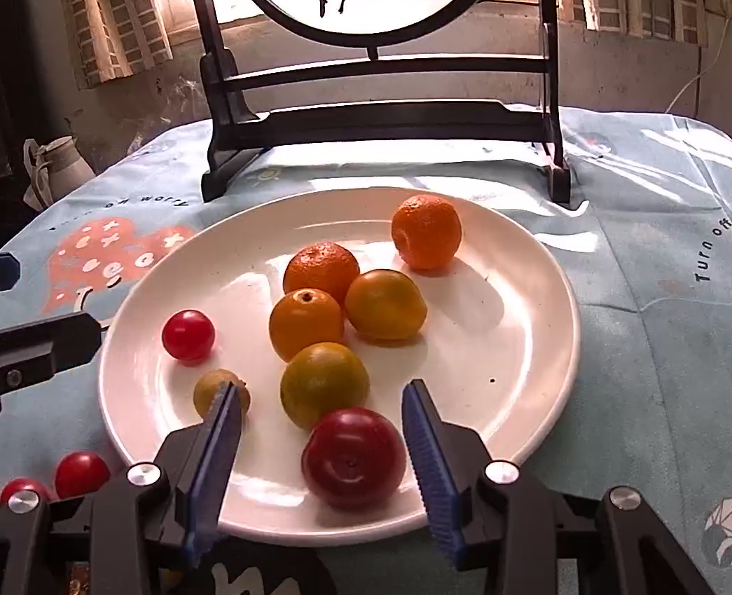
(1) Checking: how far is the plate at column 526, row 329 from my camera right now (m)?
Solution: About 0.219 metres from the camera.
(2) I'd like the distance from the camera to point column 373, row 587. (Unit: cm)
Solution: Point column 373, row 587 sits about 13.7 centimetres away.
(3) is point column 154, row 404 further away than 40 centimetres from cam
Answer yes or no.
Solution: No
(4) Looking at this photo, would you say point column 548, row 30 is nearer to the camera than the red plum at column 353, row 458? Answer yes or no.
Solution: No
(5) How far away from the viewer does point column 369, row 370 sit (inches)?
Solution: It's roughly 8.6 inches from the lens.
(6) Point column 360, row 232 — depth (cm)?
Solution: Roughly 31.0 centimetres from the viewpoint.
